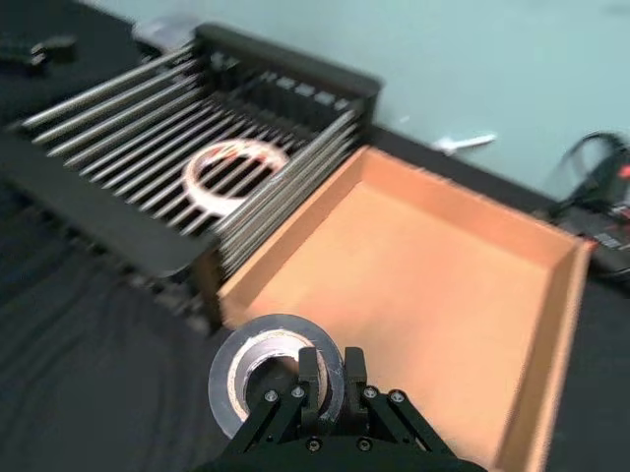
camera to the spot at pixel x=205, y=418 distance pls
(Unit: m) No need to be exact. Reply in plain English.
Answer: The distance from the camera to the spot at pixel x=205, y=418 is 0.23 m.
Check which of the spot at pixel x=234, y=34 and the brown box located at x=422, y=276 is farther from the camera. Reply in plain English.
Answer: Comparing how far the spot at pixel x=234, y=34 and the brown box located at x=422, y=276 are from the camera, the farther is the spot at pixel x=234, y=34.
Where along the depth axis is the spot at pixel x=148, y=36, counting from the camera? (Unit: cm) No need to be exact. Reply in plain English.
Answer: The estimated depth of the spot at pixel x=148, y=36 from the camera is 48 cm.
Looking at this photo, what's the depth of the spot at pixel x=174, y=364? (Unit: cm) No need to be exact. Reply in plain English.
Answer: Measured from the camera, the spot at pixel x=174, y=364 is 26 cm away.
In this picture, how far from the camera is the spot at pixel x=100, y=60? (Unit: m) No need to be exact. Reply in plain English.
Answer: The z-distance from the camera to the spot at pixel x=100, y=60 is 0.53 m.
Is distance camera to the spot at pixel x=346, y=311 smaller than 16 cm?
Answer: Nope
